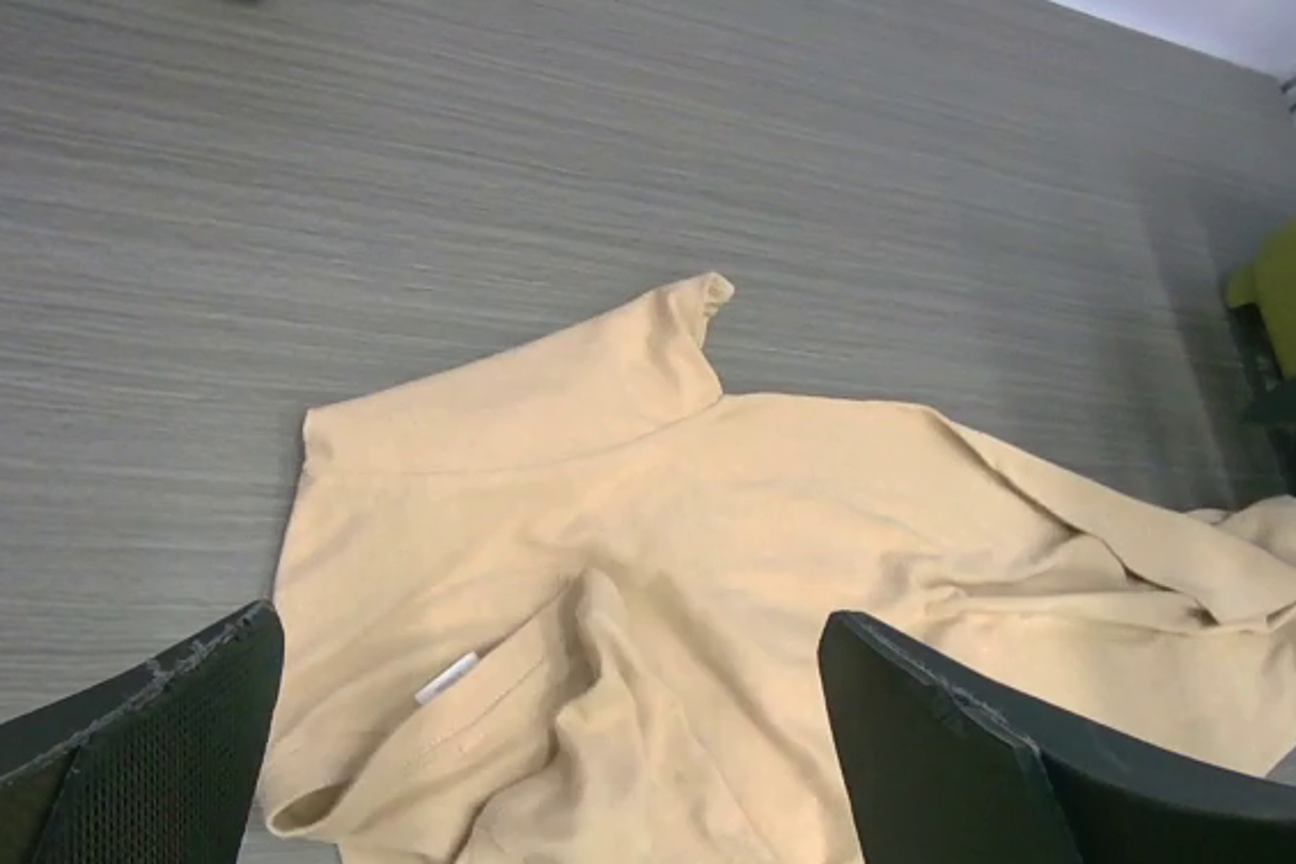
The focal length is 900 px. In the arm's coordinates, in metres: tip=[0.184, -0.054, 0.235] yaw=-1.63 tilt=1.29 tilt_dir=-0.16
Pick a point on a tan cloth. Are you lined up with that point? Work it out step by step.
Tan cloth: pixel (606, 823)
Going straight down, the gripper lands at: (378, 776)
Offset right in the picture: about 0.081 m
Offset up in the picture: about -0.017 m
Picture right, in the arm's axes = (cos(yaw), sin(yaw)) = (cos(-1.63), sin(-1.63)) = (-0.059, -0.998)
Picture up, in the arm's axes = (-sin(yaw), cos(yaw)) = (0.998, -0.059)
Move = offset right * picture right + offset up * picture up = 0.081 * (-0.059, -0.998) + (-0.017) * (0.998, -0.059) = (-0.022, -0.080) m
New position = tip + move = (0.184, -0.054) + (-0.022, -0.080) = (0.162, -0.134) m
Distance to move = sqrt((-0.022)^2 + (-0.080)^2) = 0.083 m
Lined up (within 0.02 m)? 0.083 >= 0.02, so no
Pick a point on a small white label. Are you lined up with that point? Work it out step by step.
Small white label: pixel (469, 661)
Going straight down, the gripper lands at: (378, 776)
Offset right in the picture: about 0.034 m
Offset up in the picture: about 0.048 m
Picture right, in the arm's axes = (cos(yaw), sin(yaw)) = (cos(-1.63), sin(-1.63)) = (-0.059, -0.998)
Picture up, in the arm's axes = (-sin(yaw), cos(yaw)) = (0.998, -0.059)
Move = offset right * picture right + offset up * picture up = 0.034 * (-0.059, -0.998) + 0.048 * (0.998, -0.059) = (0.046, -0.037) m
New position = tip + move = (0.184, -0.054) + (0.046, -0.037) = (0.230, -0.091) m
Distance to move = sqrt(0.046^2 + (-0.037)^2) = 0.059 m
Lined up (within 0.02 m)? 0.059 >= 0.02, so no
